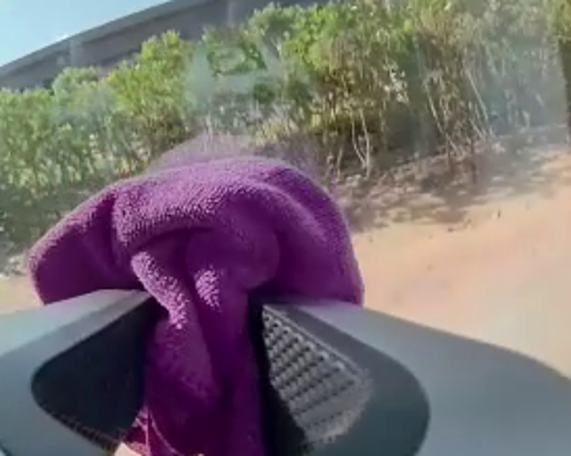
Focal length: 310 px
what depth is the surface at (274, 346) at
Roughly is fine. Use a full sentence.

The distance between the lens and the surface at (274, 346) is 4 inches.

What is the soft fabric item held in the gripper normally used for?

It is normally used for wiping or drying things.

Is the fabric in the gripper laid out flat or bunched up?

It is bunched up and hanging in folds between the jaws.

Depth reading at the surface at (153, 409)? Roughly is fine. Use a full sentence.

The image puts the surface at (153, 409) at a depth of 4 inches.

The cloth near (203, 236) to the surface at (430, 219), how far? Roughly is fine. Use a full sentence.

The estimated distance from the surface at (430, 219) to the cloth near (203, 236) is 37 inches.

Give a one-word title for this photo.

Towel

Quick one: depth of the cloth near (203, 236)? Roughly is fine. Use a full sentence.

The distance between the camera and the cloth near (203, 236) comes out to 4 inches.

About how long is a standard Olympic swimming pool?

50 metres

